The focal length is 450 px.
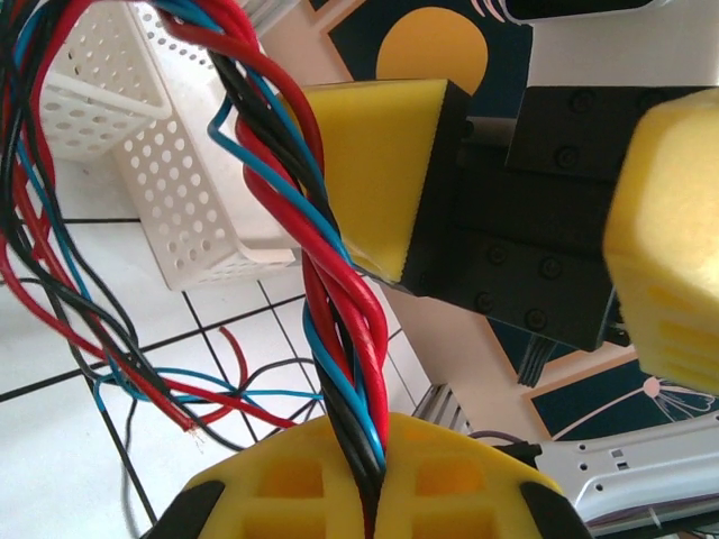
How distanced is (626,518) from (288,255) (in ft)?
2.017

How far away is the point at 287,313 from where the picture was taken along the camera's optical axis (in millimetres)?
459

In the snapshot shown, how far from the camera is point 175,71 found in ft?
1.589

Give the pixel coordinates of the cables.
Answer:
(337, 303)

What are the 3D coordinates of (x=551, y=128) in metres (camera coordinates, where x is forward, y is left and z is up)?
(0.122, -0.054, 0.040)

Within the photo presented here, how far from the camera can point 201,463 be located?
0.294 m

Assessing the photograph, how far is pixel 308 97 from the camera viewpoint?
0.292 feet

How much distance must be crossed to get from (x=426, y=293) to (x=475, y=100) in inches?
24.76

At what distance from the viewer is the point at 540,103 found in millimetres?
124

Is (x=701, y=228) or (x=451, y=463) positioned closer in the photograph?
(x=701, y=228)

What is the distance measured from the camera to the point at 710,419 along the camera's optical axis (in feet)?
1.221

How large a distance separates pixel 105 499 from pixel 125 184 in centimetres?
23.0

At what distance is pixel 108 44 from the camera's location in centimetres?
32.7

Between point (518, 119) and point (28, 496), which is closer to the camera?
point (518, 119)

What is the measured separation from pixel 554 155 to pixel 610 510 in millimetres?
376

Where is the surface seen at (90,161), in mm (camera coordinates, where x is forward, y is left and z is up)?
(333, 202, 84)

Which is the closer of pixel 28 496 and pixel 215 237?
pixel 28 496

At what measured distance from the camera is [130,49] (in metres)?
0.318
